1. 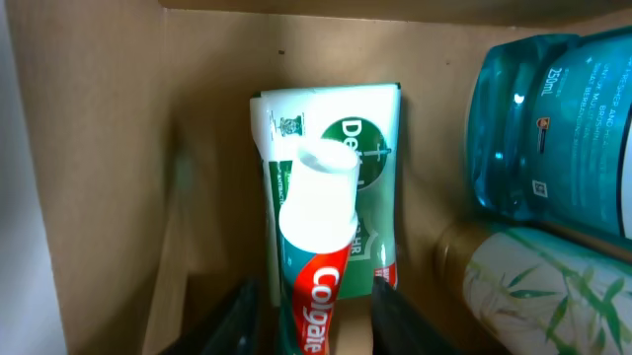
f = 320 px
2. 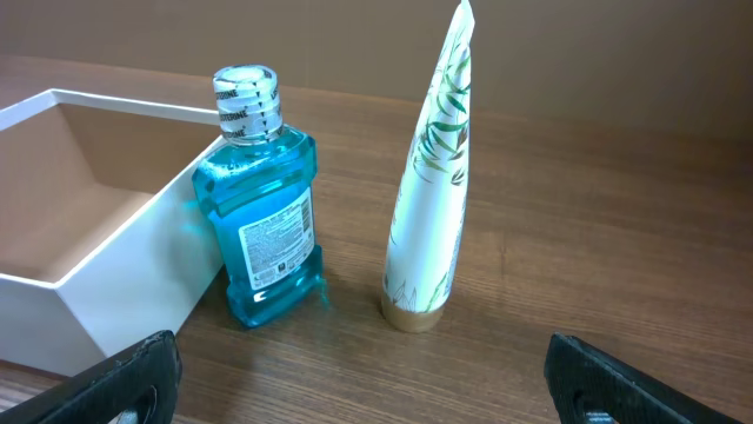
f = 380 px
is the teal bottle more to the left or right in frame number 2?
left
